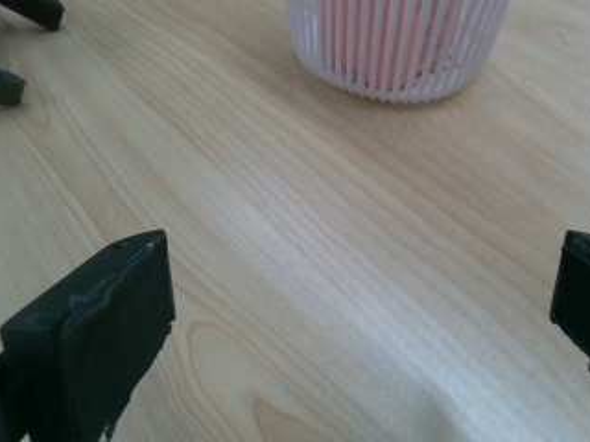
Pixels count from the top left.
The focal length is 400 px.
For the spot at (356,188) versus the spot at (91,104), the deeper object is the spot at (91,104).
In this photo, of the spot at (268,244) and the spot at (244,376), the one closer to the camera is the spot at (244,376).
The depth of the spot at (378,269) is 0.178 m.
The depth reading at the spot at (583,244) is 0.077 m.
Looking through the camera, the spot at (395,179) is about 0.205 m away.
